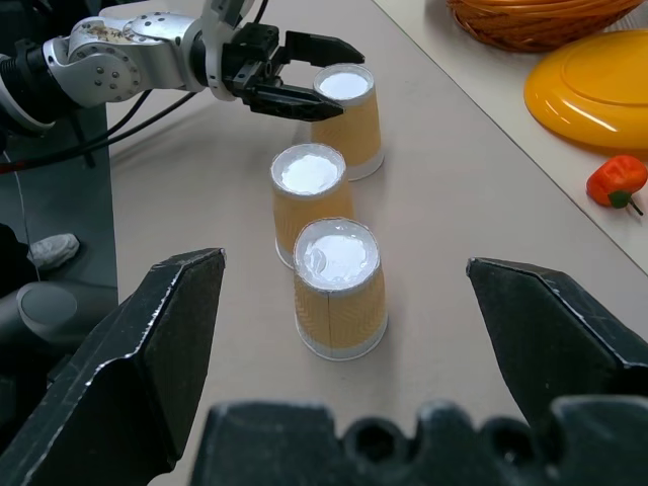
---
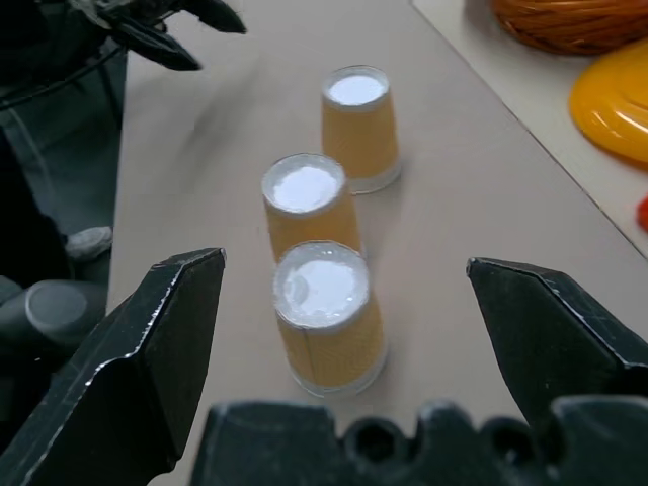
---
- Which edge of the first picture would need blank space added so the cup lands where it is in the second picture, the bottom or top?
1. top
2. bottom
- 2
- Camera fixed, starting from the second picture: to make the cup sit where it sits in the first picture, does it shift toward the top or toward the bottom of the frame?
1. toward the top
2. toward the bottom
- 2
